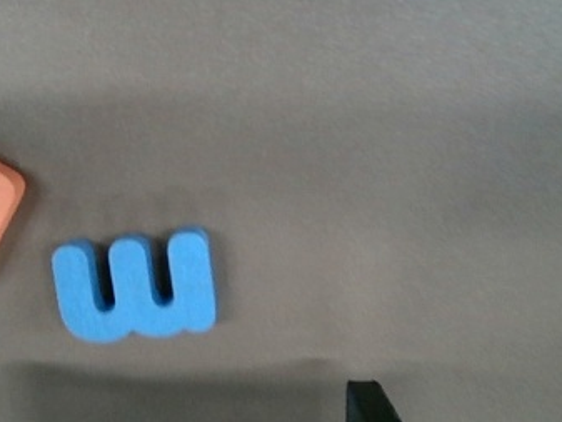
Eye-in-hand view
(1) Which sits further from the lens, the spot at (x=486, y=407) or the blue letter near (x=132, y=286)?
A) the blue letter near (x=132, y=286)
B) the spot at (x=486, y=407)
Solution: B) the spot at (x=486, y=407)
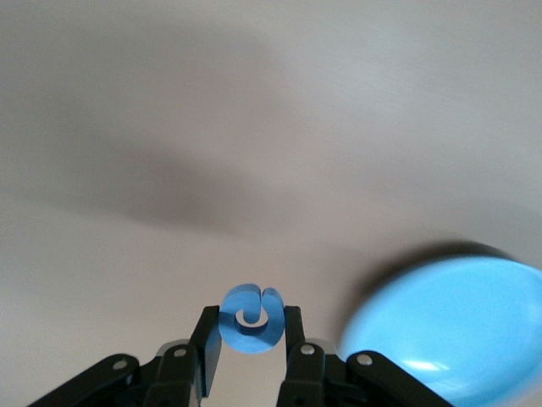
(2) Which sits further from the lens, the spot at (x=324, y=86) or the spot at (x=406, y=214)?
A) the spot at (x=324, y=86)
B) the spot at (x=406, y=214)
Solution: B) the spot at (x=406, y=214)
